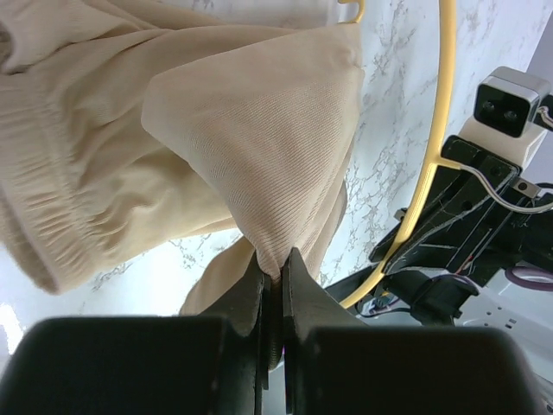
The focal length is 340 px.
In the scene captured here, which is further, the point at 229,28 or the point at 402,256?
the point at 402,256

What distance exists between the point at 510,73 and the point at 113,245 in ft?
1.040

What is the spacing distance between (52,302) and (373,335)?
0.300m

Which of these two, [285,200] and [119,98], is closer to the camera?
[285,200]

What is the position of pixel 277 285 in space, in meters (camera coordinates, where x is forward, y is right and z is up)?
(0.096, -0.001, -0.022)

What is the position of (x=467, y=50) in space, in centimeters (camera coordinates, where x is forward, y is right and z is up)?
(45.3, 25.3, 21.5)

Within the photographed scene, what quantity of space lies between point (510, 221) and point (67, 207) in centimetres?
36.7

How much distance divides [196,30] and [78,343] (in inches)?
9.08

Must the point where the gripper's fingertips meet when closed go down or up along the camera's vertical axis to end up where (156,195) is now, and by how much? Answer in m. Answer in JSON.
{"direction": "up", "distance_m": 0.028}

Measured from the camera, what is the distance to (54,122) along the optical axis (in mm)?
189

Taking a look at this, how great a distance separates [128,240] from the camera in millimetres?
245

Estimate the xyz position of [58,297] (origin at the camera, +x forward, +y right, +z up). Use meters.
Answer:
(0.261, -0.174, -0.069)

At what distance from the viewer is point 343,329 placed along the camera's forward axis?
0.110ft

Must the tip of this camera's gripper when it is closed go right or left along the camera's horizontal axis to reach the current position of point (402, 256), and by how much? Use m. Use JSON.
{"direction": "right", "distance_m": 0.092}

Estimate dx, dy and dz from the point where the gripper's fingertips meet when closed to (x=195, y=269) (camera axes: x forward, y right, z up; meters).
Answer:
(0.187, -0.084, -0.041)

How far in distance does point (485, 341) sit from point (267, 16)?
281 millimetres

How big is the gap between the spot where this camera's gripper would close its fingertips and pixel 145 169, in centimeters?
13.0

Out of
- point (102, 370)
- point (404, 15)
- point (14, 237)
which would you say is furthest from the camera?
point (404, 15)

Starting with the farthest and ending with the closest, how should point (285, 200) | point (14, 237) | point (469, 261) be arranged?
1. point (469, 261)
2. point (14, 237)
3. point (285, 200)

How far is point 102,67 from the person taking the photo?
197 mm

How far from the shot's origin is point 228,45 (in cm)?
23.1

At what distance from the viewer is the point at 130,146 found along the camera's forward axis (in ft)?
0.718

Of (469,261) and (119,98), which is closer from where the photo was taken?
(119,98)

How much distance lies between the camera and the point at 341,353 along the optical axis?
0.032 metres

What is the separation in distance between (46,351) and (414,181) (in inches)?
21.91

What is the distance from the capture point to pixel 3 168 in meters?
0.177

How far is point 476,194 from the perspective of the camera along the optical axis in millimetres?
257
